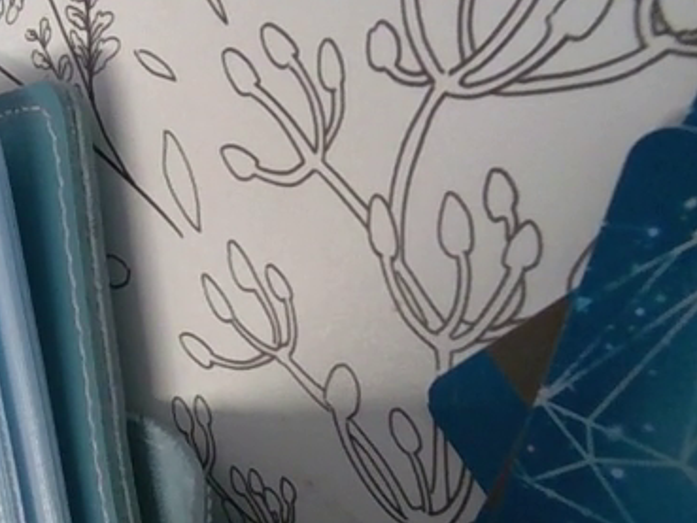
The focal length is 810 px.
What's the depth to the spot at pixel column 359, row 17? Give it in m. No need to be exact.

0.08m

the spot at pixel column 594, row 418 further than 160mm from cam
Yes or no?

no

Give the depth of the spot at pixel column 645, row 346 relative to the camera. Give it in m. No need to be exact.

0.07m

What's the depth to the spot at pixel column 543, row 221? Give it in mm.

70mm

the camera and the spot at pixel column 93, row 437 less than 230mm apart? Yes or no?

yes

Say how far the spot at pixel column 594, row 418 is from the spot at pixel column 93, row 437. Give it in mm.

57mm

